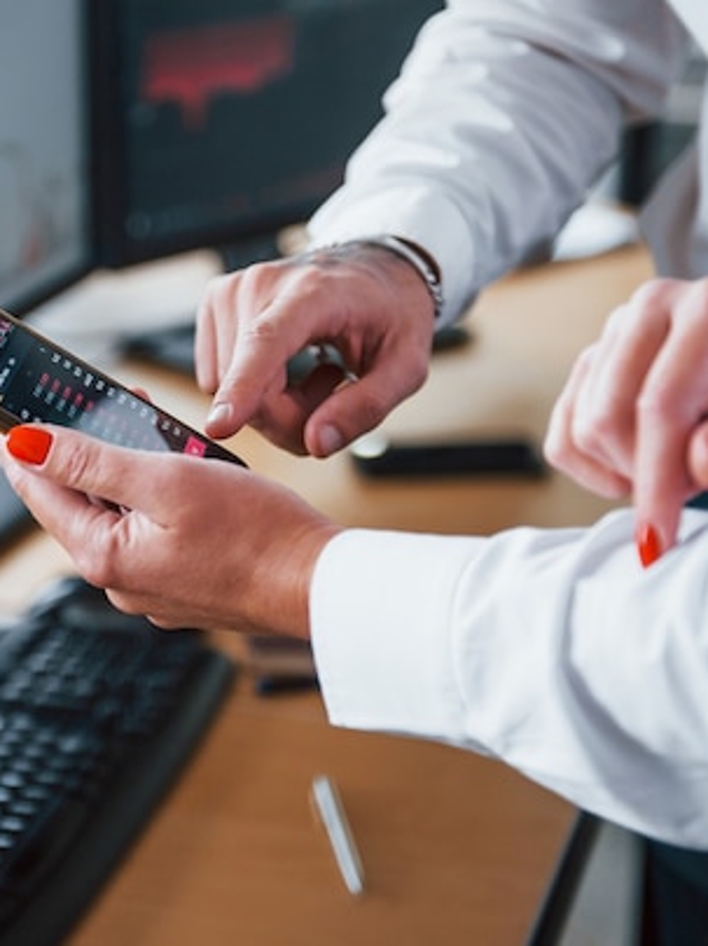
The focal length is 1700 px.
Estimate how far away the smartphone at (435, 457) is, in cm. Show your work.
Edges: (350, 457), (540, 457)
Actual span across the line of sight ≈ 16.5 cm
Span in pixels = 540 - 350 = 190 px
Distance from the camera = focal length × actual span / span in pixels = 1700 × 16.5 / 190 = 147.6 cm
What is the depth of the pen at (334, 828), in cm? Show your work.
Edges: (316, 776), (361, 893)
Actual span across the line of sight ≈ 7.5 cm
Span in pixels = √((361 - 316)² + (893 - 776)²) = 125 px
Distance from the camera = focal length × actual span / span in pixels = 1700 × 7.5 / 125 = 102.0 cm
